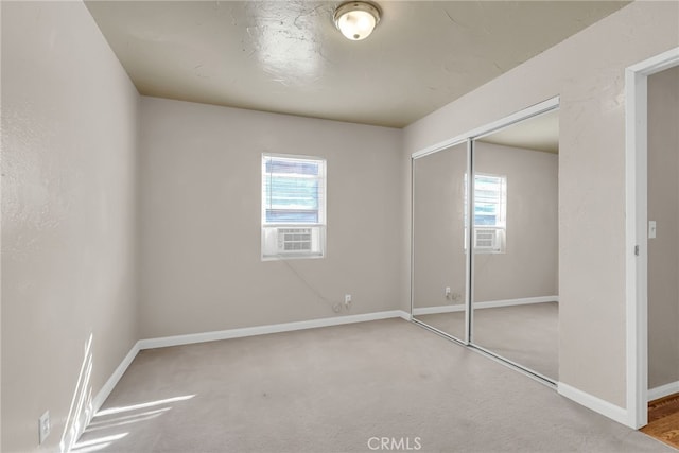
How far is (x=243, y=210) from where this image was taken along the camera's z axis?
156 inches

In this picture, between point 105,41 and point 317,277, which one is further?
point 317,277

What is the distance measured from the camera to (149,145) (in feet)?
11.8

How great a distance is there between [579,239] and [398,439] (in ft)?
6.02

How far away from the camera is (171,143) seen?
3674 millimetres

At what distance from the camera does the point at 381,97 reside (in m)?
3.62

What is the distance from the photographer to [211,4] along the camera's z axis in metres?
2.13

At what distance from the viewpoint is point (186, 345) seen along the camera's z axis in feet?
12.0

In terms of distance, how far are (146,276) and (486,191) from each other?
142 inches

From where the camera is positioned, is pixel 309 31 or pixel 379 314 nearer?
pixel 309 31

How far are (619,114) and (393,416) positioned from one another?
242 centimetres

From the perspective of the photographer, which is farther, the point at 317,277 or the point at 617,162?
the point at 317,277

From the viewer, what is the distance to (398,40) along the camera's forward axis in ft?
8.36

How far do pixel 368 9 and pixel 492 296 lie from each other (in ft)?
9.38

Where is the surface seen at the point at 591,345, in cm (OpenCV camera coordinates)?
(172, 81, 236)

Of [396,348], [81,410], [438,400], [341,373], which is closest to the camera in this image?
[81,410]

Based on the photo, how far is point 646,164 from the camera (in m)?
2.16

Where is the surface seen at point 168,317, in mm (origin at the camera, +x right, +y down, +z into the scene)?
(-1821, 969, 3672)

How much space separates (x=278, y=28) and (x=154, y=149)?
80.1 inches

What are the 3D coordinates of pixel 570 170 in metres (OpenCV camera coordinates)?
(1.68, -0.41, 2.52)

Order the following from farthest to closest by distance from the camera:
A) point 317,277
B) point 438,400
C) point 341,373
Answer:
point 317,277 → point 341,373 → point 438,400

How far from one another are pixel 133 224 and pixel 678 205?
457 cm

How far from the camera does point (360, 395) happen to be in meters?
2.54
